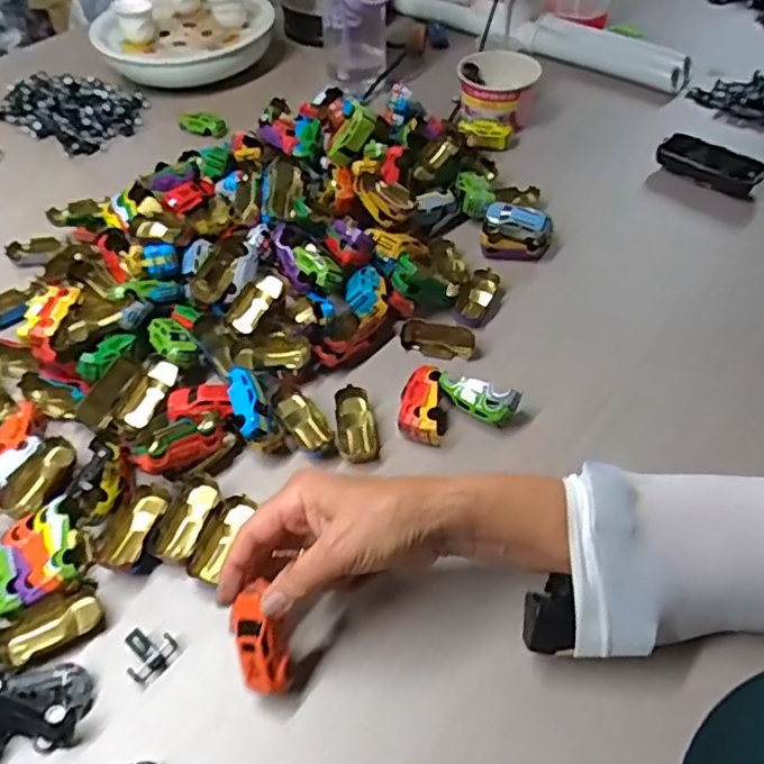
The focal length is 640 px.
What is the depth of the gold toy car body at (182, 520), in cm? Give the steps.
Edges: (209, 477), (162, 562)
True span ≈ 6.9 cm
Span in the image = sqrt((209 - 162)^2 + (562 - 477)^2) = 97 px
Depth = focal length * true span / span in the image = 640 * 6.9 / 97 = 45.5 cm
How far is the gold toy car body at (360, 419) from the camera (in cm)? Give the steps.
Edges: (351, 384), (361, 464)
True span ≈ 6.4 cm
Span in the image = sqrt((361 - 351)^2 + (464 - 384)^2) = 81 px
Depth = focal length * true span / span in the image = 640 * 6.4 / 81 = 50.6 cm
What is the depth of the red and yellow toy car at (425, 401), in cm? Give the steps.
Edges: (430, 365), (419, 443)
True span ≈ 6.3 cm
Span in the image = sqrt((430 - 419)^2 + (443 - 365)^2) = 79 px
Depth = focal length * true span / span in the image = 640 * 6.3 / 79 = 51.0 cm
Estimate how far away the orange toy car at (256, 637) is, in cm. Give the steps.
Edges: (250, 583), (278, 695)
True span ≈ 6.7 cm
Span in the image = sqrt((278 - 250)^2 + (695 - 583)^2) = 115 px
Depth = focal length * true span / span in the image = 640 * 6.7 / 115 = 37.3 cm
